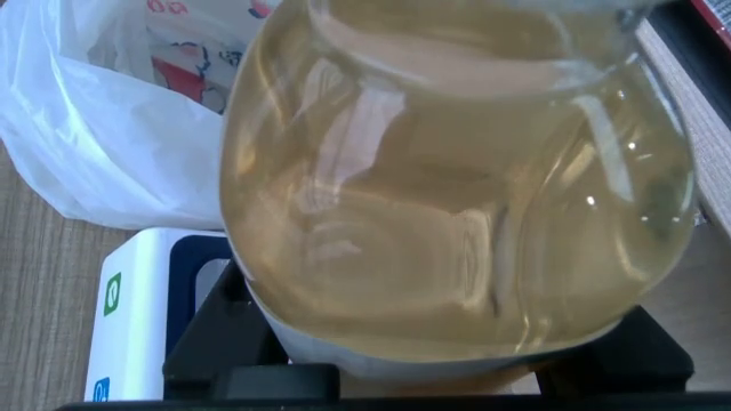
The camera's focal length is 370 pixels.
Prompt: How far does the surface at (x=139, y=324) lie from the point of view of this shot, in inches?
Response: I'd estimate 5.9 inches.

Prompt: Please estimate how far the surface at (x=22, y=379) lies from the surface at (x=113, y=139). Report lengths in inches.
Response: Estimated: 4.3 inches.

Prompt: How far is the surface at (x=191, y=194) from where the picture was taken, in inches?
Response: I'd estimate 6.6 inches.

